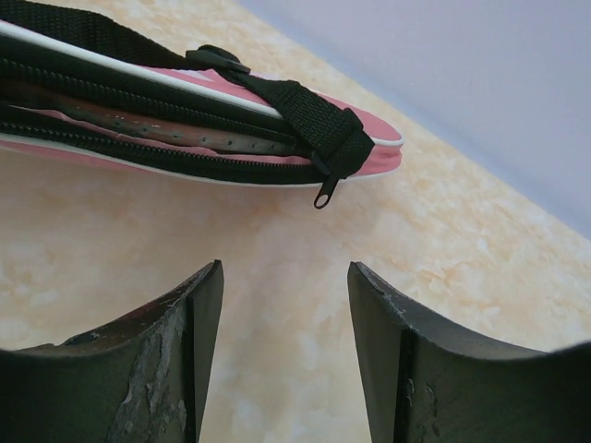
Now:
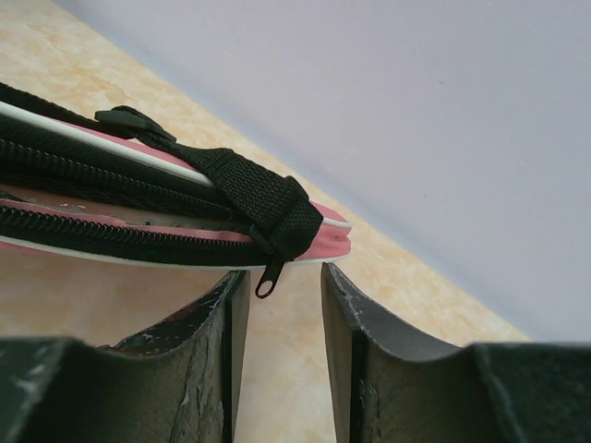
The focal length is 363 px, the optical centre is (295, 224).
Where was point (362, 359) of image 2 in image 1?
on the gripper
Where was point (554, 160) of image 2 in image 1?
out of view
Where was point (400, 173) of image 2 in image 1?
[444, 59]
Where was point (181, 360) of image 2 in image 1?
on the gripper
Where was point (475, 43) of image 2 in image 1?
out of view
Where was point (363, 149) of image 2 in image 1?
[404, 35]
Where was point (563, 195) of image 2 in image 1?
out of view
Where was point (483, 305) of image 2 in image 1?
[526, 198]
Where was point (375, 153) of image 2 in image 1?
[417, 38]
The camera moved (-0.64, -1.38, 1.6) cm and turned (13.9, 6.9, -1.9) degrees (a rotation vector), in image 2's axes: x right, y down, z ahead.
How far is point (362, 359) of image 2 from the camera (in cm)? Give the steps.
Same point in image 1: it moves with the camera, so can't triangulate
Estimated depth: about 7.2 cm
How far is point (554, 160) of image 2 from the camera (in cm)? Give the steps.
Same point in image 1: out of view, so can't triangulate
Estimated depth: about 32.9 cm
